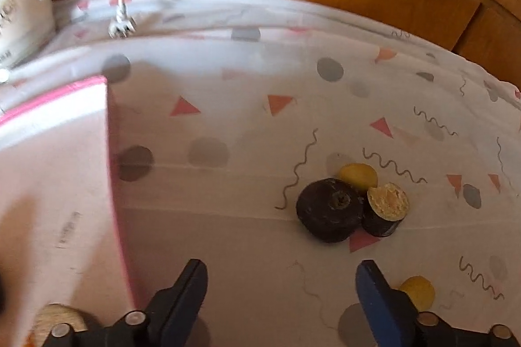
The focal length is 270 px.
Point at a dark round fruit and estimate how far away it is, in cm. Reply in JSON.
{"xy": [329, 207], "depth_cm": 16.3}
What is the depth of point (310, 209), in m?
0.16
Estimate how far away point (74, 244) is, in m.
0.13
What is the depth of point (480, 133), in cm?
27.5
